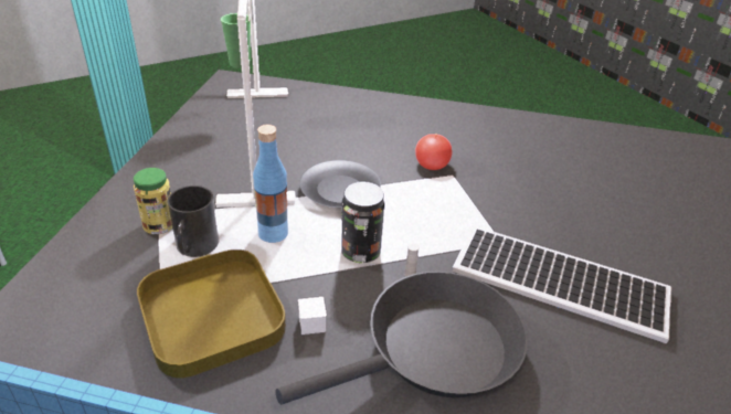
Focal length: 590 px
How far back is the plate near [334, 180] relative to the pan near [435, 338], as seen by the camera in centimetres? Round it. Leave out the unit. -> 32
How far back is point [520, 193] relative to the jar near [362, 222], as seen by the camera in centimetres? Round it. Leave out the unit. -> 27
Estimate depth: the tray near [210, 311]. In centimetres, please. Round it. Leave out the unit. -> 97
